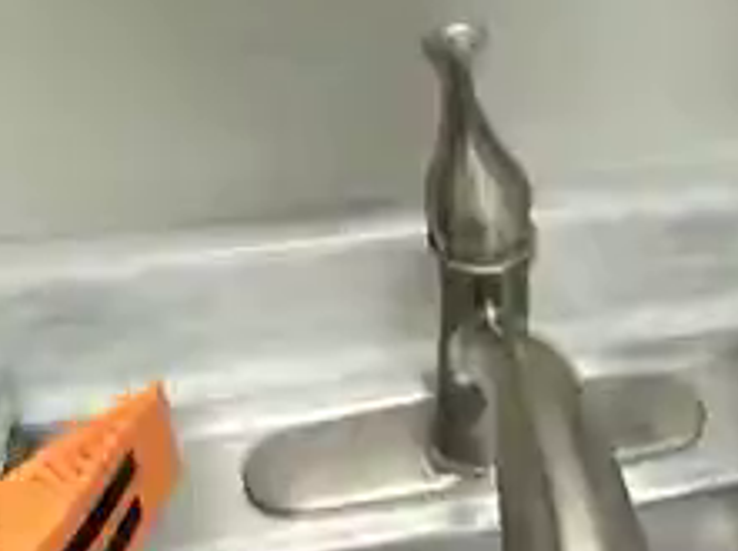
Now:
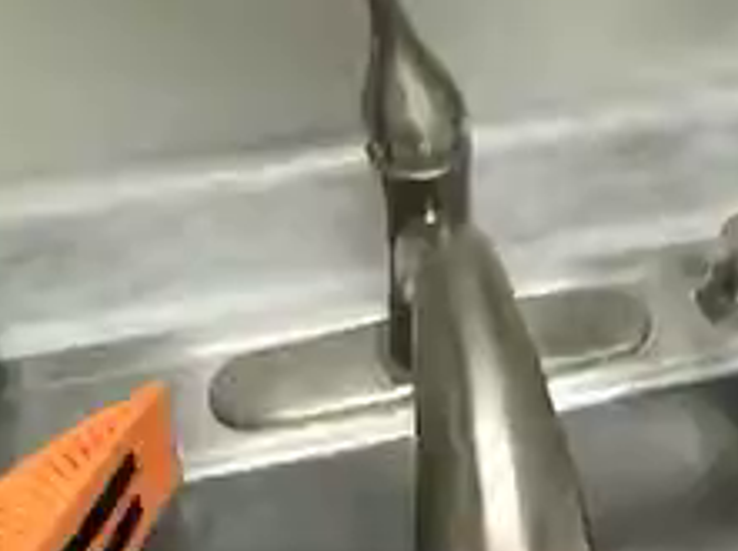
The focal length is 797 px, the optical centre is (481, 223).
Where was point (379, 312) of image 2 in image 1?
[422, 391]
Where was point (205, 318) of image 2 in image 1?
[239, 391]
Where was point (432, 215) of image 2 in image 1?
[493, 308]
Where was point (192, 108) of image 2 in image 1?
[239, 175]
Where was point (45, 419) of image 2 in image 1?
hidden
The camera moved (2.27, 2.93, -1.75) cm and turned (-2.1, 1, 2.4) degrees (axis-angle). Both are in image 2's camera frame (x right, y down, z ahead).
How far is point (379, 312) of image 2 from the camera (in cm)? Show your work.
In image 1: (422, 391)
Lens distortion: small
Without the rotation = (422, 391) rotated by (2.1, -1, -2.4) degrees = (415, 364)
Shift in y = 364 - 312 = 52 px
Pixels from centre = 364 - 223 = 141 px
Depth = (focal length * move down - pixels from centre * move ahead) / shift = (797 * 2.93 - 141 * (-1.75)) / 52 = (2335.21 - (-246.75)) / 52 = 2581.96 / 52 = 49.7 cm
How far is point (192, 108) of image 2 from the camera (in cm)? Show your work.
In image 1: (239, 175)
Lens distortion: small
Without the rotation = (239, 175) rotated by (2.1, -1, -2.4) degrees = (221, 156)
Shift in y = 156 - 108 = 48 px
Pixels from centre = 156 - 223 = -67 px
Depth = (focal length * move down - pixels from centre * move ahead) / shift = (797 * 2.93 - (-67) * (-1.75)) / 48 = (2335.21 - 117.25) / 48 = 2217.96 / 48 = 46.2 cm
